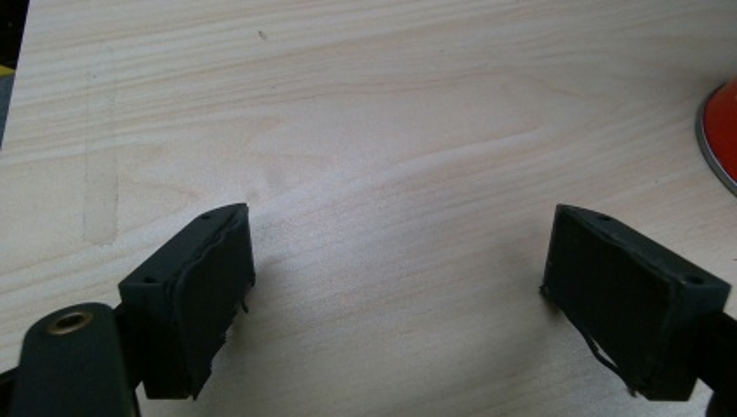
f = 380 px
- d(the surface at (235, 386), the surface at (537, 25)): 16.9 cm
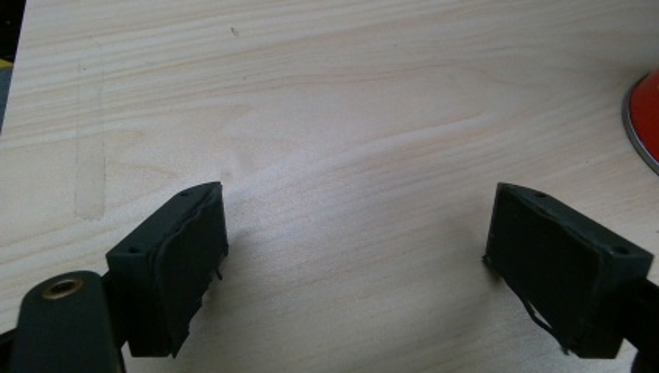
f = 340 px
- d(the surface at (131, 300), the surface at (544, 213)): 8.5 cm
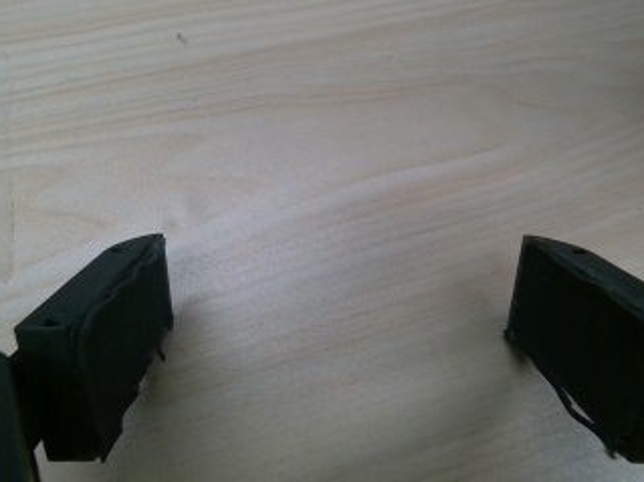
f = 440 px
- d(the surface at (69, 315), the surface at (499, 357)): 8.8 cm
